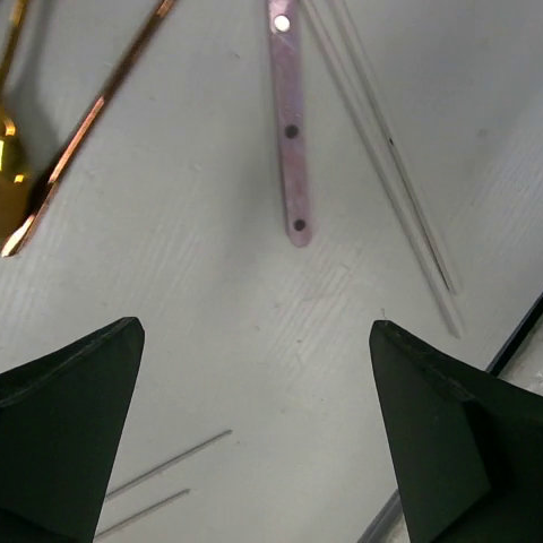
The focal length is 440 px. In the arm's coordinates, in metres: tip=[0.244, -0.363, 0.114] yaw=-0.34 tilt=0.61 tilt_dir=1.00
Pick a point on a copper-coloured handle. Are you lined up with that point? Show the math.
Copper-coloured handle: pixel (85, 126)
Where the gripper would land if lowered vertically: (234, 262)
Error right in the image ~ -0.068 m
Error up in the image ~ 0.068 m
Image right, in the arm's axes = (cos(yaw), sin(yaw)) = (cos(-0.34), sin(-0.34)) = (0.943, -0.333)
Image up, in the arm's axes = (-sin(yaw), cos(yaw)) = (0.333, 0.943)
Move = error right * image right + error up * image up = -0.068 * (0.943, -0.333) + 0.068 * (0.333, 0.943) = (-0.041, 0.087) m
Goal = tip + move = (0.244, -0.363) + (-0.041, 0.087) = (0.203, -0.276) m
Distance to move = sqrt((-0.041)**2 + 0.087**2) = 0.096 m
Lined up (within 0.02 m)? 0.096 >= 0.02, so no
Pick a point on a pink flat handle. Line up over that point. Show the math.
Pink flat handle: pixel (287, 136)
Where the gripper would land if lowered vertically: (234, 262)
Error right in the image ~ 0.026 m
Error up in the image ~ 0.064 m
Image right, in the arm's axes = (cos(yaw), sin(yaw)) = (cos(-0.34), sin(-0.34)) = (0.943, -0.333)
Image up, in the arm's axes = (-sin(yaw), cos(yaw)) = (0.333, 0.943)
Move = error right * image right + error up * image up = 0.026 * (0.943, -0.333) + 0.064 * (0.333, 0.943) = (0.046, 0.052) m
Goal = tip + move = (0.244, -0.363) + (0.046, 0.052) = (0.290, -0.311) m
Distance to move = sqrt(0.046**2 + 0.052**2) = 0.069 m
Already lined up (within 0.02 m)? 0.069 >= 0.02, so no
